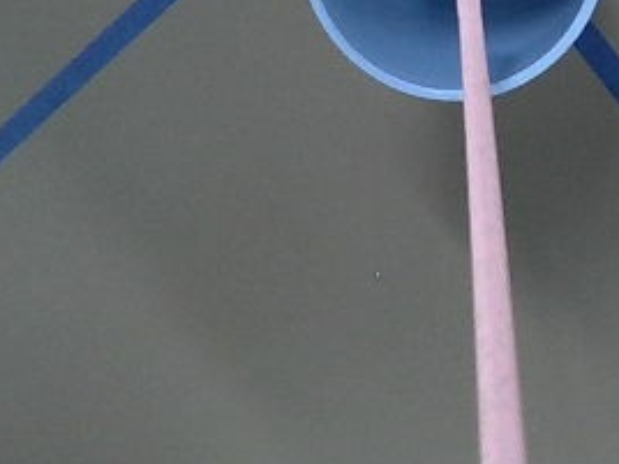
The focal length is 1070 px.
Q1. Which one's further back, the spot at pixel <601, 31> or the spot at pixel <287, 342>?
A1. the spot at pixel <287, 342>

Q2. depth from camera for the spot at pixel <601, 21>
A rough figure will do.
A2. approx. 0.36 m

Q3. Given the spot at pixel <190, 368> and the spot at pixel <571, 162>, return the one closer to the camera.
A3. the spot at pixel <571, 162>

